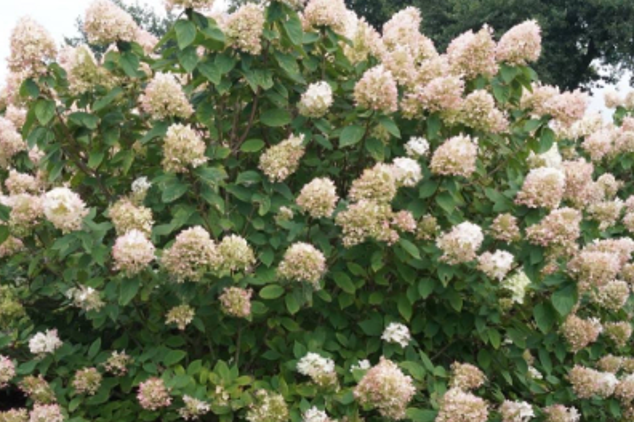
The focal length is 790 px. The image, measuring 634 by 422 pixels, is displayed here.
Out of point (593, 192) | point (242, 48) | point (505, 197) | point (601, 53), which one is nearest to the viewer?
point (242, 48)

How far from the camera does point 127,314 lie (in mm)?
3844

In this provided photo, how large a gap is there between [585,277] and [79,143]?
8.82 ft

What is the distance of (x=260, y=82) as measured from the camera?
11.8ft

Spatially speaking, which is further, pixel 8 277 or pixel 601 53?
pixel 601 53

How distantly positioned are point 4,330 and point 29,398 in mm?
506

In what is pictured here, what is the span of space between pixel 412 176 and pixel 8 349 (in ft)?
8.14

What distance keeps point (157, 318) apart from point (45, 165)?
984 millimetres

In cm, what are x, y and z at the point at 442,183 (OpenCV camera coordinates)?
(58, -14, 387)

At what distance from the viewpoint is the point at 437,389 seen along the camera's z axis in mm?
3851

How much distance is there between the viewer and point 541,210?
4226 mm

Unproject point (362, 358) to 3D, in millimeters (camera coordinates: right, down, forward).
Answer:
(196, 674, 3757)

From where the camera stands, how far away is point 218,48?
142 inches

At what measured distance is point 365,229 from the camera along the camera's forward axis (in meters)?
3.53

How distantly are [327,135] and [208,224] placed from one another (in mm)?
732

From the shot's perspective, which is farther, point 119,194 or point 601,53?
point 601,53

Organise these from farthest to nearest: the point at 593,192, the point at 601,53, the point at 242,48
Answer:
the point at 601,53
the point at 593,192
the point at 242,48

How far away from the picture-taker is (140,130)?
398cm

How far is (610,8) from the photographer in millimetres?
28670

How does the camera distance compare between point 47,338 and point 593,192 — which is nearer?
point 47,338

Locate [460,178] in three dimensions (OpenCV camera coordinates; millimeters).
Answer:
(696, -169, 4072)

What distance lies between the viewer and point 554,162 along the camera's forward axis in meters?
5.02

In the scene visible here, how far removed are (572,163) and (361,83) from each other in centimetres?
166
